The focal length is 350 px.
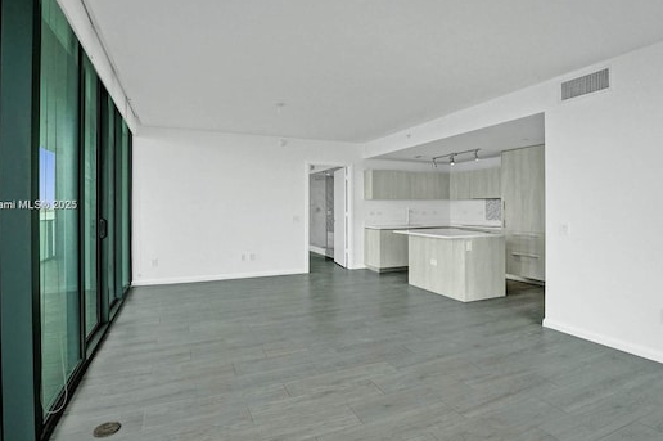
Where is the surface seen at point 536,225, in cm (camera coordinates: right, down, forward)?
(330, 7, 580)

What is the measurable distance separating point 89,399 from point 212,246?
3.96 metres

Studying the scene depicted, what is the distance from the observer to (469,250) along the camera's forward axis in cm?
496

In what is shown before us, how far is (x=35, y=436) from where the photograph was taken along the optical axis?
178cm

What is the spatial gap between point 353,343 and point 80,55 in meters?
3.34

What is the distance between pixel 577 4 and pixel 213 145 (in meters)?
5.39

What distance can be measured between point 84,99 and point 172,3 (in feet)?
3.61

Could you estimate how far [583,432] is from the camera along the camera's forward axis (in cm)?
210

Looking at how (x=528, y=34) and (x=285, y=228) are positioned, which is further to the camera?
(x=285, y=228)

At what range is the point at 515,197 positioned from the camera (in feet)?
20.0

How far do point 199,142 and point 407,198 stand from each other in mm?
4318

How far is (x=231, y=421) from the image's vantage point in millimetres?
2182

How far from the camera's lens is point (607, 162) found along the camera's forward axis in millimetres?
3357

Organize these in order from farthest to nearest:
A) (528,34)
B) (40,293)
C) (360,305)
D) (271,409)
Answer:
(360,305) > (528,34) > (271,409) > (40,293)

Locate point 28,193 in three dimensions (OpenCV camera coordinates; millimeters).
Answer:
(-1437, -130, 1647)

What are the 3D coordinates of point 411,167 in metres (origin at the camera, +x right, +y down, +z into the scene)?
(1.85, -1.23, 8.19)

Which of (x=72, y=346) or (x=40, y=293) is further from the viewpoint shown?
(x=72, y=346)

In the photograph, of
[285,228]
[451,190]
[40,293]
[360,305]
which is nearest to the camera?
[40,293]

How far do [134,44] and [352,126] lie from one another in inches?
143

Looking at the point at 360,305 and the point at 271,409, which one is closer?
the point at 271,409

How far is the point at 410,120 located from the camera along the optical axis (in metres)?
5.51

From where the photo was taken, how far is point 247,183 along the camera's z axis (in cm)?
650

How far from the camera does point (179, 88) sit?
157 inches
